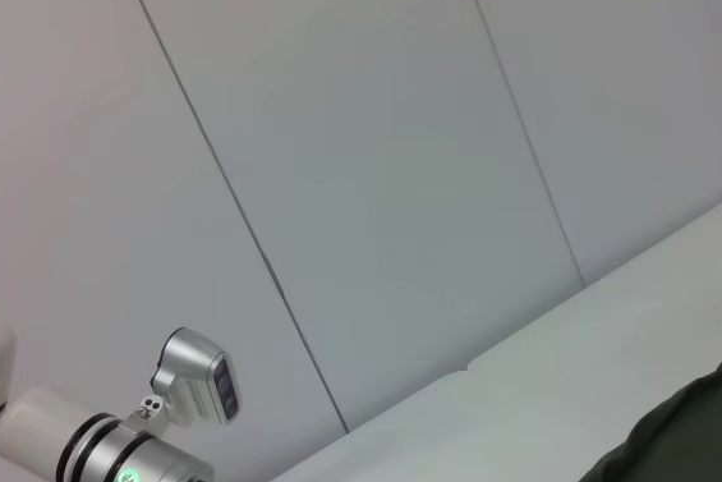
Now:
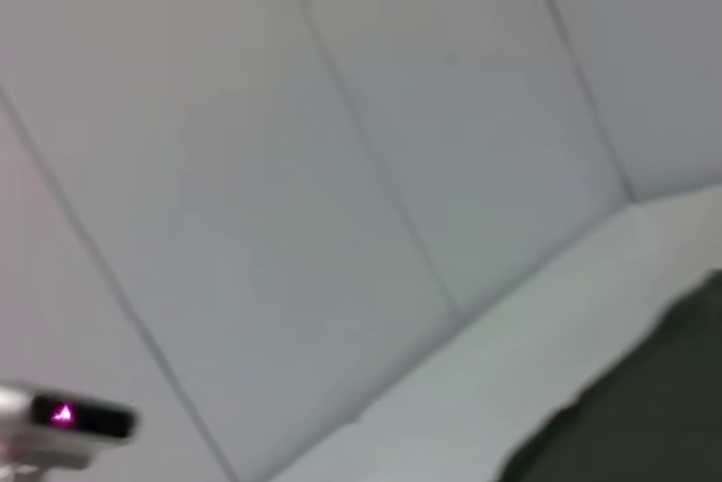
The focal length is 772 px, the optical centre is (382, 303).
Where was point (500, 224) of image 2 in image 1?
[635, 184]
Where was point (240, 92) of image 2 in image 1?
[380, 24]
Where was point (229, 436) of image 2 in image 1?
[338, 373]
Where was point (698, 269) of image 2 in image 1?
out of view
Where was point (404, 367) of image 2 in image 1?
[518, 324]
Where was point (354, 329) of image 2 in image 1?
[471, 279]
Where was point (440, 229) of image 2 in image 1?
[570, 184]
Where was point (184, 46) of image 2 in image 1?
out of view
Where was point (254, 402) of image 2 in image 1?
[365, 342]
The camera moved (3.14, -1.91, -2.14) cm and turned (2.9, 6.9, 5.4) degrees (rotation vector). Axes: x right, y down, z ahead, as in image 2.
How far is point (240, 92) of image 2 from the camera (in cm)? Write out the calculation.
Same point in image 1: (380, 24)
Lens distortion: small
Without the rotation = (380, 24) rotated by (-2.9, -6.9, -5.4) degrees = (263, 71)
Shift in x = 263 - 240 = 23 px
Pixels from centre = 263 - 382 = -119 px
Depth = (focal length × move right - pixels from centre × move ahead) / shift = (772 × 3.14 - (-119) × (-2.14)) / 23 = (2424.08 - 254.66) / 23 = 2169.42 / 23 = 94.3 cm
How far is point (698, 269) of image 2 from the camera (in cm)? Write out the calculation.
Same point in image 1: out of view, so can't triangulate
Estimated depth ≈ 85.3 cm
